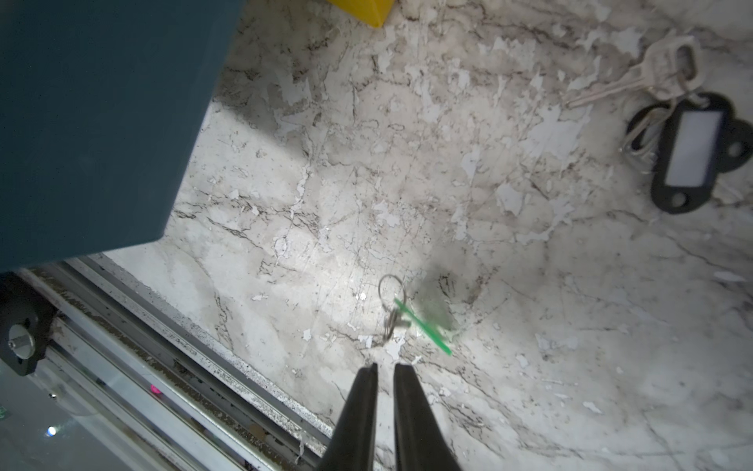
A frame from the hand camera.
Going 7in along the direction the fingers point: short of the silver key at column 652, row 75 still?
nope
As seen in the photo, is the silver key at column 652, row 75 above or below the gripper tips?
In the photo, the silver key at column 652, row 75 is above the gripper tips.
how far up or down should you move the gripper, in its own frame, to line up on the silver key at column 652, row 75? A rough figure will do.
It's 9cm up.
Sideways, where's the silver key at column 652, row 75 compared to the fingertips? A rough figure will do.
Approximately 13cm to the right.
